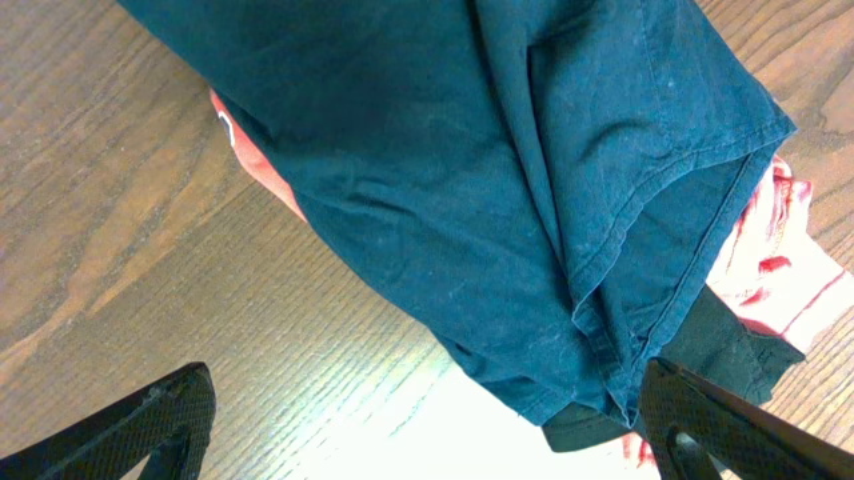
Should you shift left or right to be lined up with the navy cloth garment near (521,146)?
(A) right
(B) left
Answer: A
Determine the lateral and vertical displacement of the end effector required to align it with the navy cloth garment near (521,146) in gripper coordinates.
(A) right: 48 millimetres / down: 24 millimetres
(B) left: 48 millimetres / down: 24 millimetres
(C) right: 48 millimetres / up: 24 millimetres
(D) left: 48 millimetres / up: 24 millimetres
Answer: C
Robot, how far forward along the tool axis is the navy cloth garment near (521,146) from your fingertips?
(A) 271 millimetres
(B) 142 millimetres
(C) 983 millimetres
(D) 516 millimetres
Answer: B
